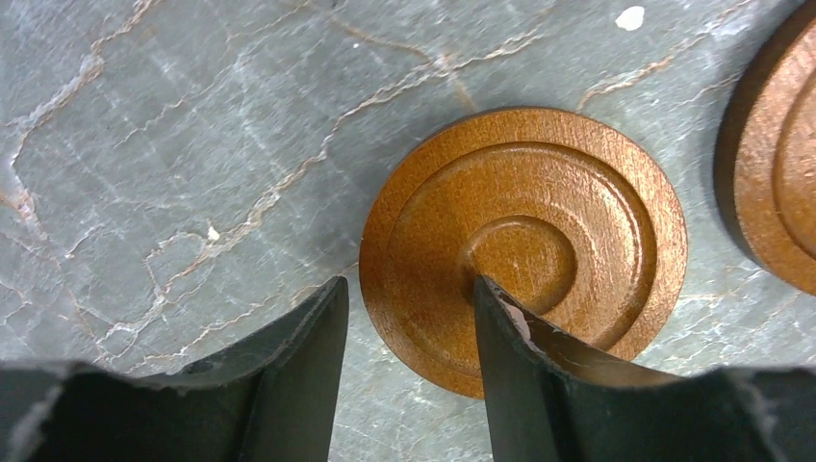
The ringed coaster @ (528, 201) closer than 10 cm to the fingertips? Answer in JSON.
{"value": true}
